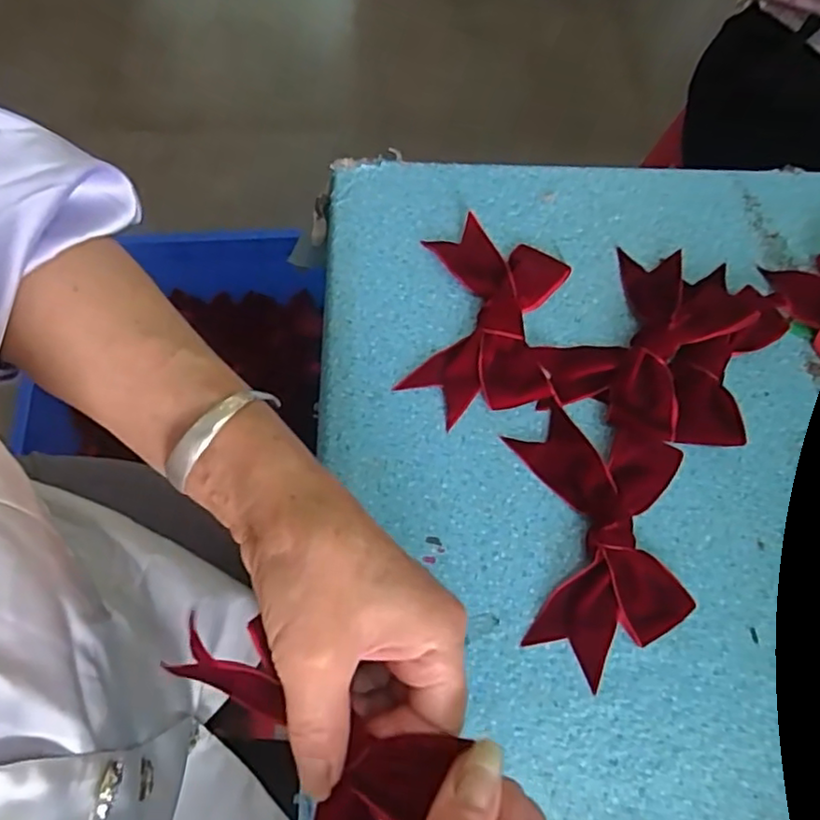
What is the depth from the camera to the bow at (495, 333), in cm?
39.3
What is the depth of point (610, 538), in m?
0.34
